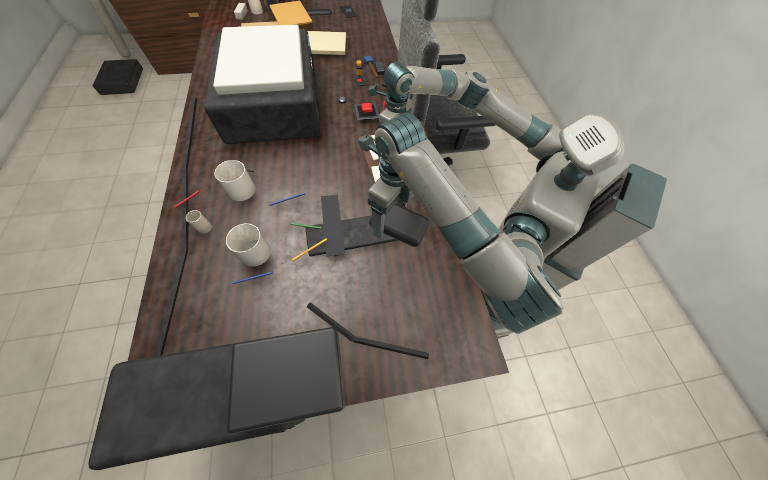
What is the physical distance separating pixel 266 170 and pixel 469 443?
68.99 inches

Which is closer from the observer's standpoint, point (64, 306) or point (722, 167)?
point (722, 167)

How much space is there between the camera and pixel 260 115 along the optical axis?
1.307 meters

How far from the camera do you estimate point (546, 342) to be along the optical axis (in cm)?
178.7

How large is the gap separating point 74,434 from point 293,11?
2804 mm

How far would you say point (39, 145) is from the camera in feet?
7.675

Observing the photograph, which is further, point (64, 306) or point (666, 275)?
point (666, 275)

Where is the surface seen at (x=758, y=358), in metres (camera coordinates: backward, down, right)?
(-1.594, 0.663, 2.097)

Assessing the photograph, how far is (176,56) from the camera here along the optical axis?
2712 mm

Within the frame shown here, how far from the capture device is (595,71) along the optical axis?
2.331 m

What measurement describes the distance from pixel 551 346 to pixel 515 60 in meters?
3.137

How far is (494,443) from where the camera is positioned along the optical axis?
1.524 metres

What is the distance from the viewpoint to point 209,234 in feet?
3.891

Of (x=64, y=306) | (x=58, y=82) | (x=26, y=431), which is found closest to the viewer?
(x=26, y=431)

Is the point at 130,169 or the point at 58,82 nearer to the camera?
the point at 130,169

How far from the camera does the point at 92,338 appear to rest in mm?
1673

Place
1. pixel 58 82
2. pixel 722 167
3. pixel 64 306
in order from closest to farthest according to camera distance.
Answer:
pixel 722 167, pixel 64 306, pixel 58 82

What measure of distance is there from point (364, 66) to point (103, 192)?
216.0cm

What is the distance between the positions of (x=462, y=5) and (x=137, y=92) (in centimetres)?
369.1

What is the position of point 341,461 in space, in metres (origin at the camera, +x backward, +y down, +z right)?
(-1.457, 1.133, -0.217)

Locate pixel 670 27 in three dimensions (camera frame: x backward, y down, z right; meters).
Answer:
(-1.794, -1.339, 1.805)

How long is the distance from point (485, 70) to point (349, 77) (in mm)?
2130

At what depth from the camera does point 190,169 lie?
134.2 cm
